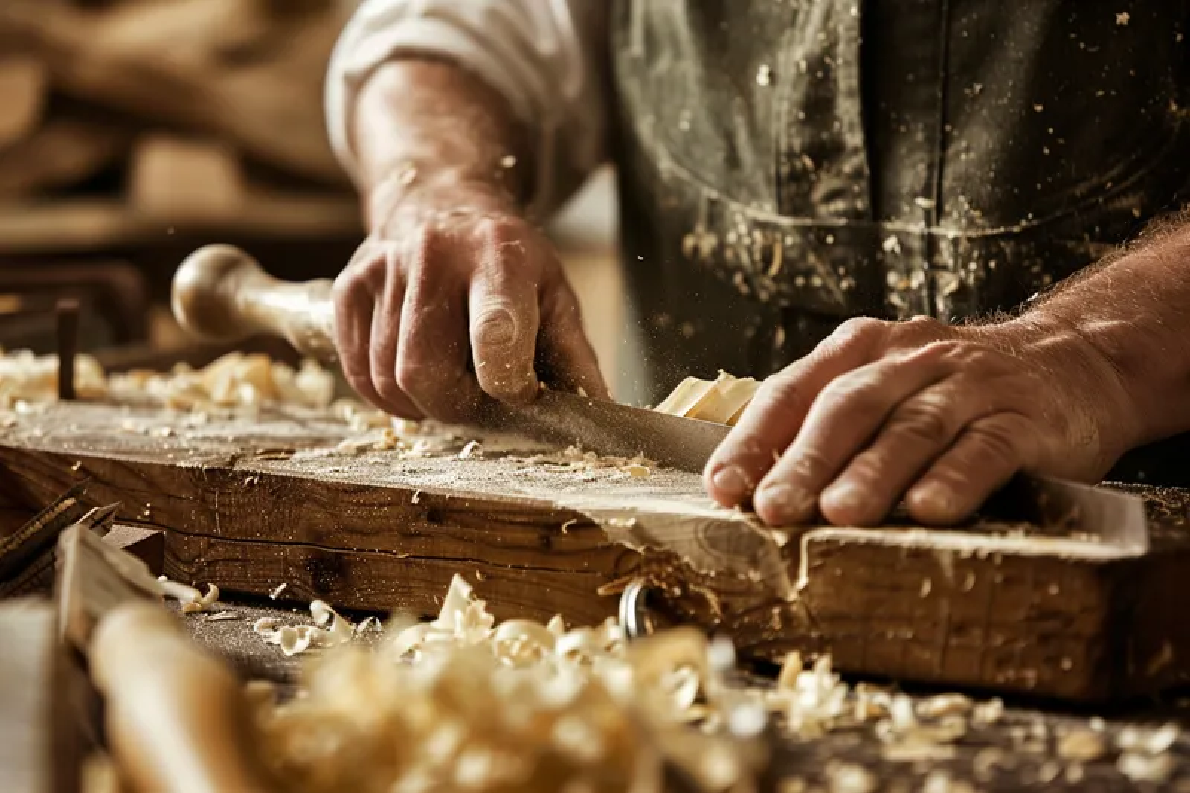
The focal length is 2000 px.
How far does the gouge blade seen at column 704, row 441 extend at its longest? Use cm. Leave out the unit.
35.9
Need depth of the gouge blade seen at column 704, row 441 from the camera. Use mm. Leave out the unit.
1065
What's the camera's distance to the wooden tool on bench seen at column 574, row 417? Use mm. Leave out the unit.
1124
